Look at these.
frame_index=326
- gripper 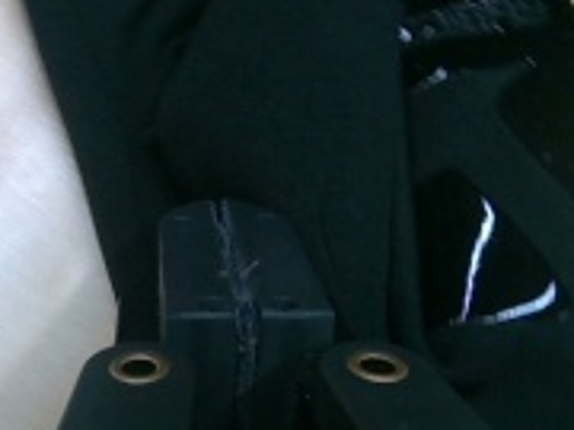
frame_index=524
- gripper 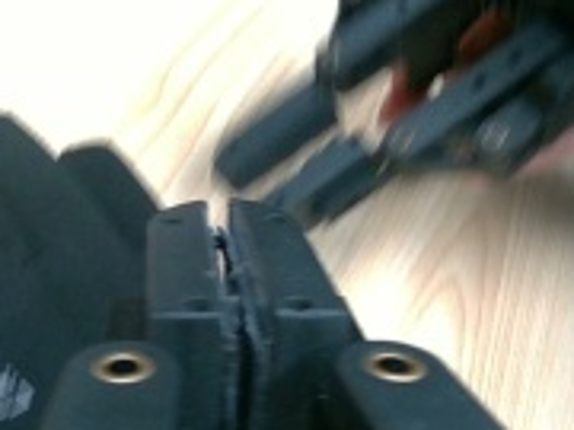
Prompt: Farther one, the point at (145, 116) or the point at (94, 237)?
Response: the point at (145, 116)

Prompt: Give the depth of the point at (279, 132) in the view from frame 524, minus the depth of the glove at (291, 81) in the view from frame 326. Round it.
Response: 9 cm

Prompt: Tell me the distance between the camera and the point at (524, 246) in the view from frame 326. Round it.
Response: 12 cm

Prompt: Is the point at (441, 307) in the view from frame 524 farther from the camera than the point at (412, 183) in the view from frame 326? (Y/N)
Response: Y

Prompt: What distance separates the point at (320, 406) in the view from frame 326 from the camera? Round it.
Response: 7 cm

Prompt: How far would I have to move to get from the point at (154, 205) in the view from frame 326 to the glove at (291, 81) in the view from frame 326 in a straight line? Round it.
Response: 4 cm

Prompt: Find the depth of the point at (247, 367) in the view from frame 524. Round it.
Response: 9 cm

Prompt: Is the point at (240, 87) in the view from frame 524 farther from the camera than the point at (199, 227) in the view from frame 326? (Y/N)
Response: Y

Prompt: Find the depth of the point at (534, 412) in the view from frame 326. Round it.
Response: 11 cm

